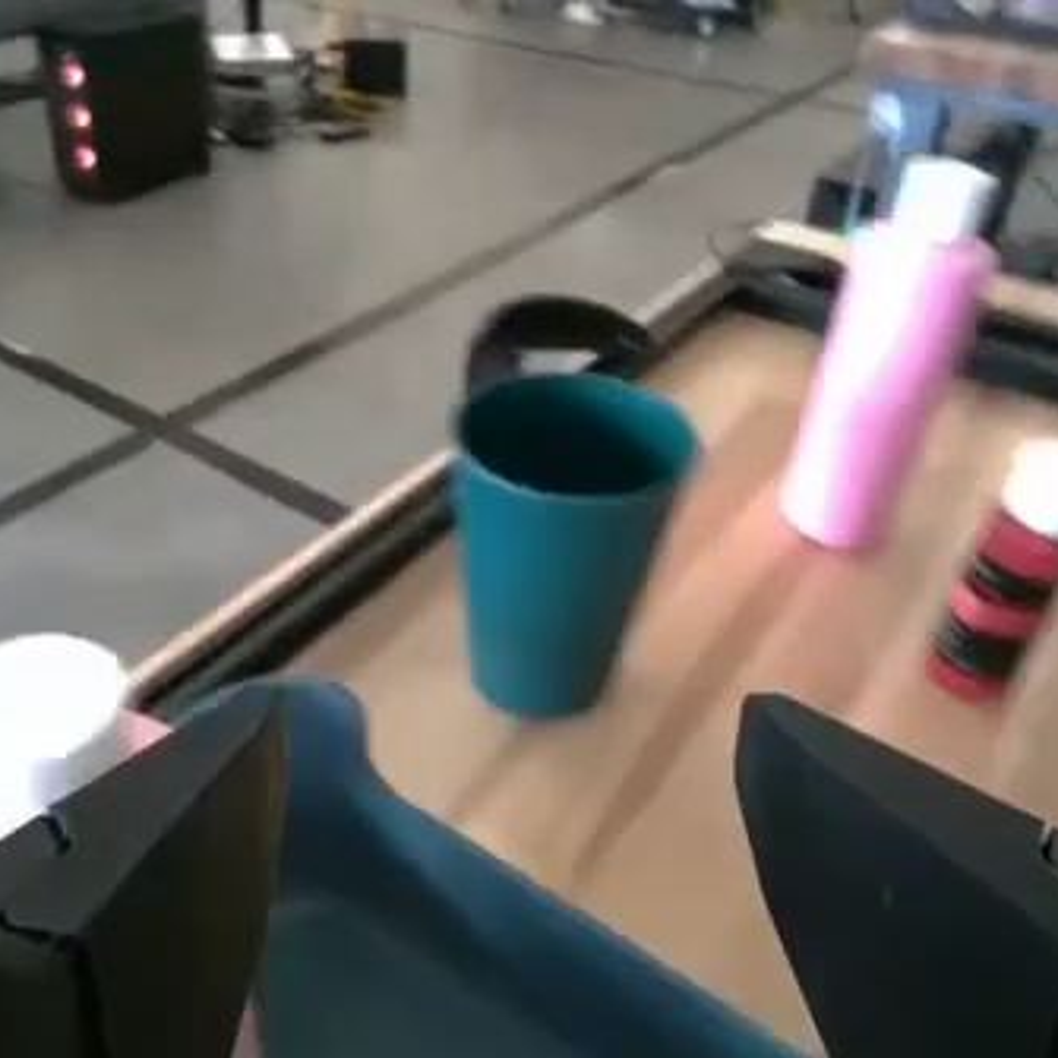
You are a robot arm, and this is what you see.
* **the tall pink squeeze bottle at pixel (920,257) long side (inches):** 7
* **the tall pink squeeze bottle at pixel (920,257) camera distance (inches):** 15
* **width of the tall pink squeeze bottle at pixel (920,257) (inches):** 2
